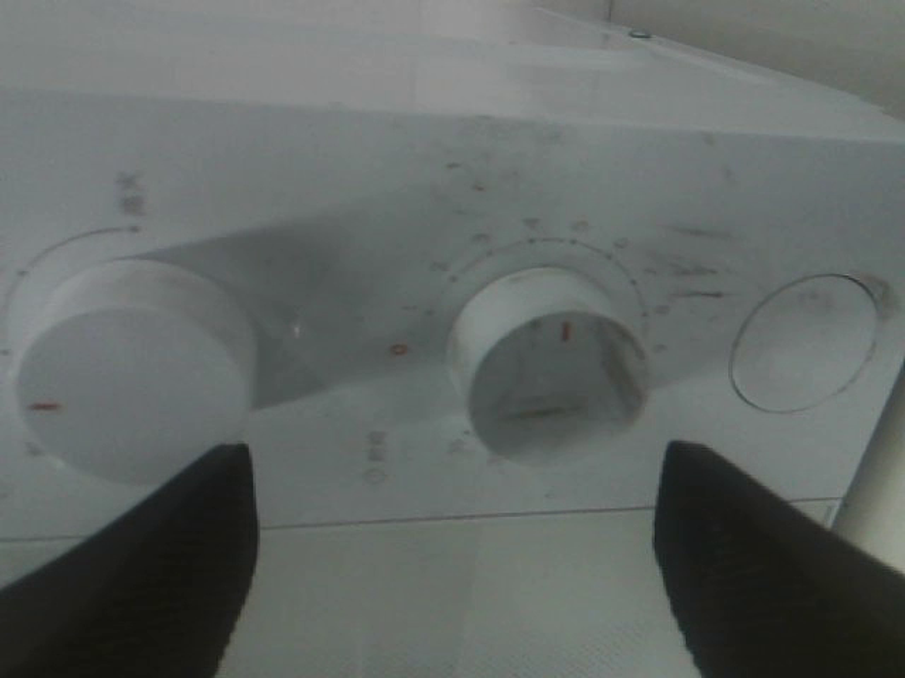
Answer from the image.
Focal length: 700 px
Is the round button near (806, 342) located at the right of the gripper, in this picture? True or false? True.
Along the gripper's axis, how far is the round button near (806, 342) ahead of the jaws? 4.2 cm.
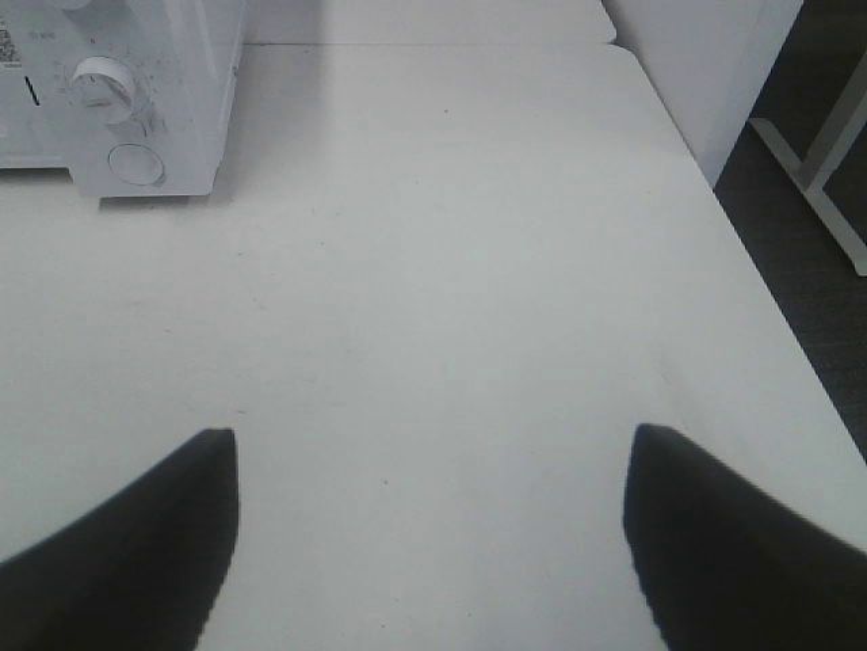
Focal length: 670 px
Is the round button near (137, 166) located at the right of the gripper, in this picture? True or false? False.
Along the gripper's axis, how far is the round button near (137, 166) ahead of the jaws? 38.0 cm.
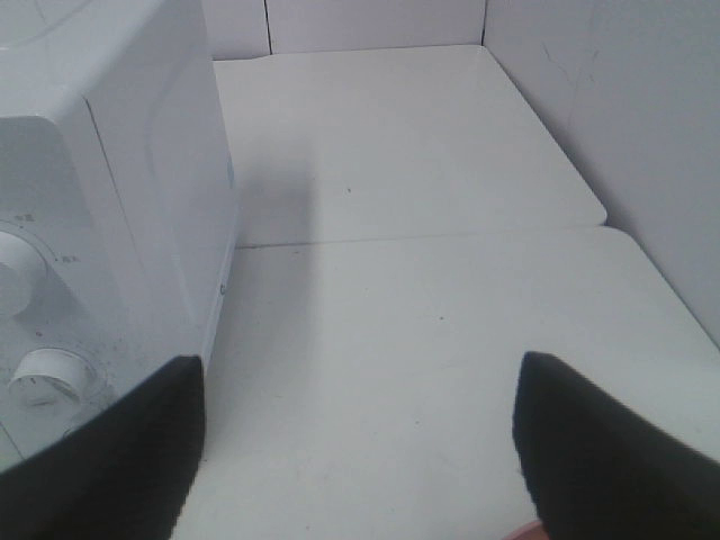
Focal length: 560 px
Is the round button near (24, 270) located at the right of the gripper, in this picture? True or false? False.
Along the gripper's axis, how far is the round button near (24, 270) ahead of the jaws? 12.8 cm.
